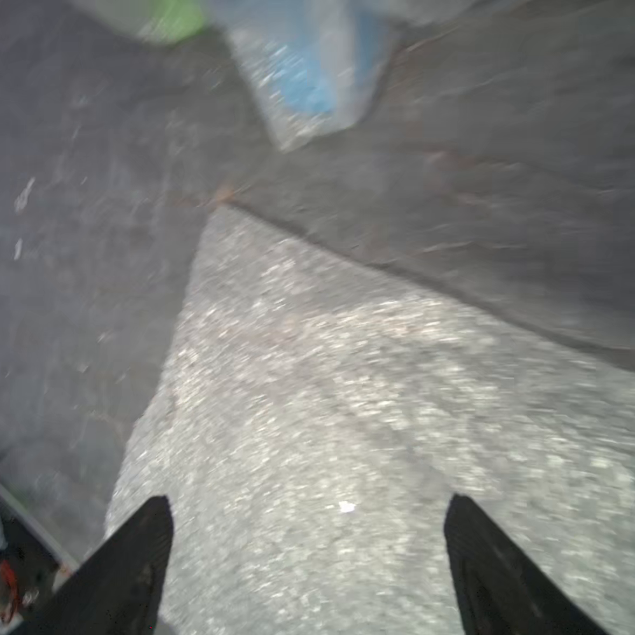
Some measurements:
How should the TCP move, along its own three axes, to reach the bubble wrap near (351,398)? right: 2.9 cm, down: 6.7 cm, forward: 13.1 cm
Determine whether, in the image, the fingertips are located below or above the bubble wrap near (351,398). below
